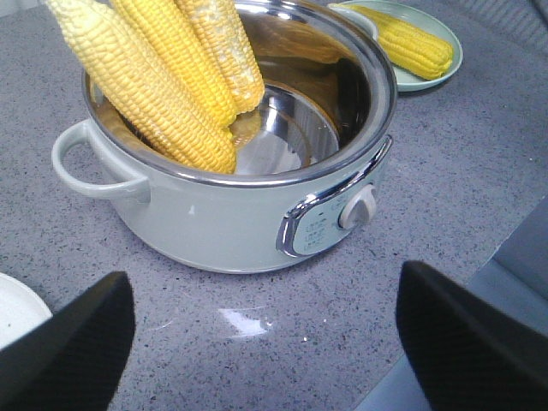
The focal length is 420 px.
1. Would moving the gripper 470 millimetres in its pointing direction leave it still before the corn at (118, 59)? (yes/no)
No
2. How far does the arm still need to advance before the fingertips are even with the white plate at (23, 312)?
~162 millimetres
3. Straight-line distance, gripper fingertips to the pot?
~155 millimetres
4. Lateral shift needed to align the end effector with the corn at (118, 59)?
Left 93 millimetres
5. Is the white plate at (23, 312) to the gripper's left or to its right?
Left
6. vertical offset of the white plate at (23, 312) from the tool axis in the gripper's own frame?
Down 130 millimetres
